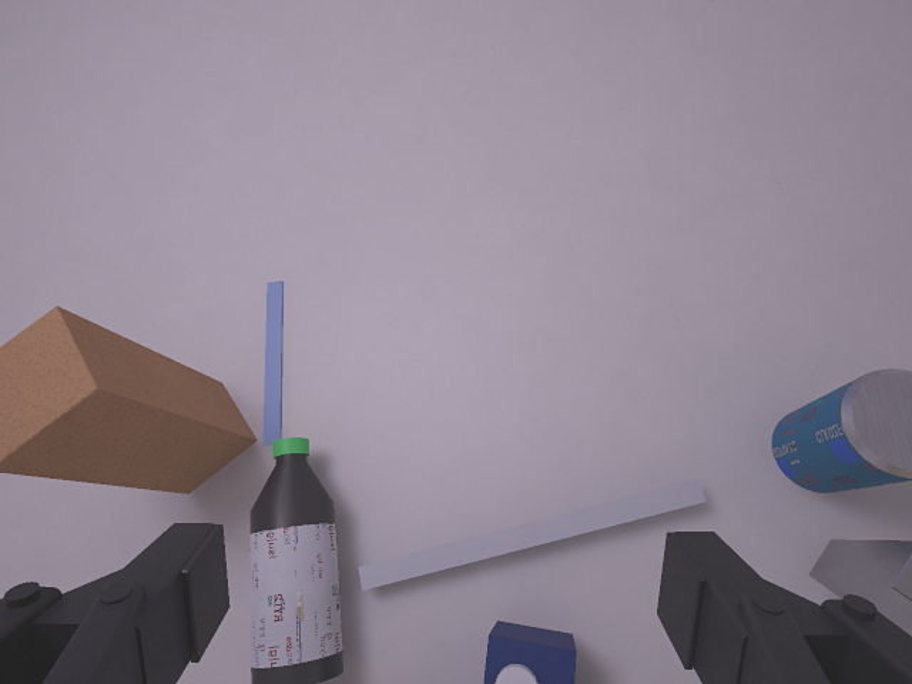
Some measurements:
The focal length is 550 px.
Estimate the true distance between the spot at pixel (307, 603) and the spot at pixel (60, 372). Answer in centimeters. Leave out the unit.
22.8
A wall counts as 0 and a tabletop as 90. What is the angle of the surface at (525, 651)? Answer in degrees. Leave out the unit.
90
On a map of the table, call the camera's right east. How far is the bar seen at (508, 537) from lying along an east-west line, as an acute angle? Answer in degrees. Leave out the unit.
14
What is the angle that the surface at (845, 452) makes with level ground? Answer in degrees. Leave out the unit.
90
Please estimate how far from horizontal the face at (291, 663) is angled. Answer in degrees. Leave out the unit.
17
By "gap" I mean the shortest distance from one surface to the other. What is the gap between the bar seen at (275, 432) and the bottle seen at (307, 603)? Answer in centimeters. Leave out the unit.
2.5
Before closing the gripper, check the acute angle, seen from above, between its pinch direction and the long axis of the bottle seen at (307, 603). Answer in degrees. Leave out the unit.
81
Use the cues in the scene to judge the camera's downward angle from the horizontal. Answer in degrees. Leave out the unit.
69
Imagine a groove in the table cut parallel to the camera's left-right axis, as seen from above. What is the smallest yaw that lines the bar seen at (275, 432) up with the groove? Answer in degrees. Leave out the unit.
84
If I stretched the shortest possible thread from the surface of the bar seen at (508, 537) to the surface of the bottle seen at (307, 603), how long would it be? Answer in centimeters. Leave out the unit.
1.6
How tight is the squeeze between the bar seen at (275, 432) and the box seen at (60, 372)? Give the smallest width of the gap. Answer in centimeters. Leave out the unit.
0.7
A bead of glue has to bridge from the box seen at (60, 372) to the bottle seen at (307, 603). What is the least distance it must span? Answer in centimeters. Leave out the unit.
3.6
